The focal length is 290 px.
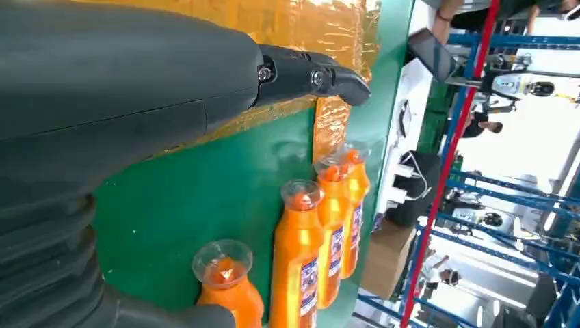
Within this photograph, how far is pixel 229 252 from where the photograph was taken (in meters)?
0.330

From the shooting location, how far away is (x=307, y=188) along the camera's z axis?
0.449 meters

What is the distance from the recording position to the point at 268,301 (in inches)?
19.60

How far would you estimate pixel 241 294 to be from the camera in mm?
319

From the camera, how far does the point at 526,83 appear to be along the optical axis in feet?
11.125

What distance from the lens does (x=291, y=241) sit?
432mm

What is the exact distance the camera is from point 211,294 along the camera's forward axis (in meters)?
0.310

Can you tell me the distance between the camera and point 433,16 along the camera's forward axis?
94.9 centimetres
